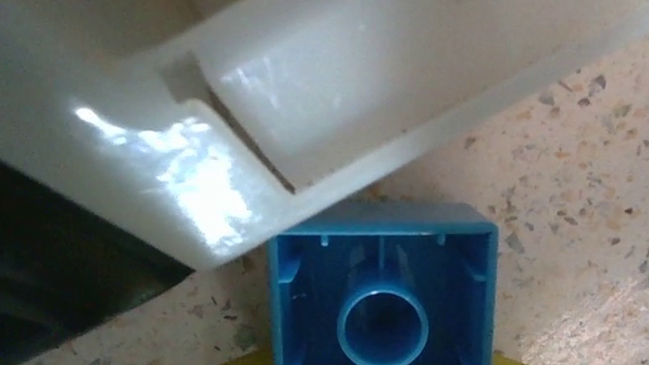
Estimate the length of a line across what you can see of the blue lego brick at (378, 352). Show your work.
Real size ≈ 3.2 cm
Edge pixels: (274, 352), (491, 352)
Size in pixels = 491 - 274 = 217 px
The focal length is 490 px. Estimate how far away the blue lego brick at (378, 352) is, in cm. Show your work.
Depth = focal length · real size / size in pixels = 490 · 3.2 / 217 = 7.2 cm
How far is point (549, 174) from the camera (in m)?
0.091
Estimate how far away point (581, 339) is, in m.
0.096
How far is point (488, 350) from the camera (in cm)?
7.2
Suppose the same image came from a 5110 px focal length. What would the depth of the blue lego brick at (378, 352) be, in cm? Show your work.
Depth = focal length · real size / size in pixels = 5110 · 3.2 / 217 = 75.4 cm
